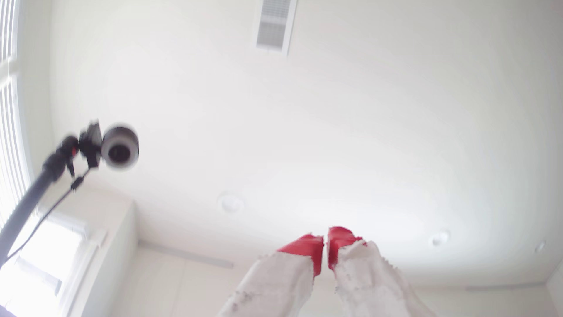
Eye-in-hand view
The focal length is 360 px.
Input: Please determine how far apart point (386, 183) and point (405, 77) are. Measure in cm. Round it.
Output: About 41 cm.
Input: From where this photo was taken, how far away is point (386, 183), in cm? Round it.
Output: I'd estimate 132 cm.
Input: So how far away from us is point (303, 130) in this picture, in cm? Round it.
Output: About 123 cm.
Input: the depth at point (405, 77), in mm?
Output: 1111 mm or so.
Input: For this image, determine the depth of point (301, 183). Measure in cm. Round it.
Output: The camera is 133 cm from point (301, 183).
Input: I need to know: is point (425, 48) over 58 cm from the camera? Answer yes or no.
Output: Yes.
